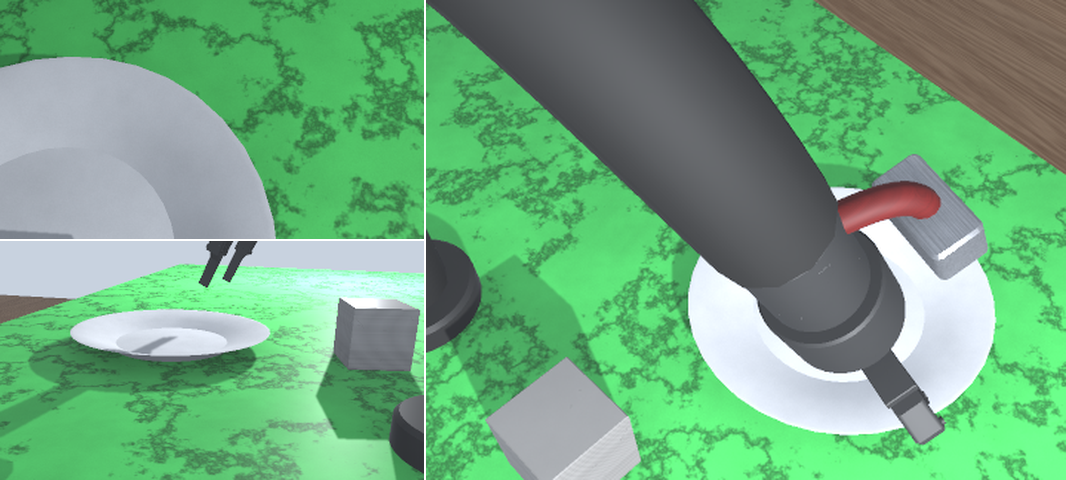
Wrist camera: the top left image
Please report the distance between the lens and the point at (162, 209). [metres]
approx. 0.189 metres
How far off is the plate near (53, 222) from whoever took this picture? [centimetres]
approx. 19.2 centimetres
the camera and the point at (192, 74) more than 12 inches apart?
nope
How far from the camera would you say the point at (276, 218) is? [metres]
approx. 0.186 metres
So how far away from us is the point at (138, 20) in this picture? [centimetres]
approx. 24.8 centimetres
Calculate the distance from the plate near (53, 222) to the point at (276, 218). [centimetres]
approx. 10.2 centimetres
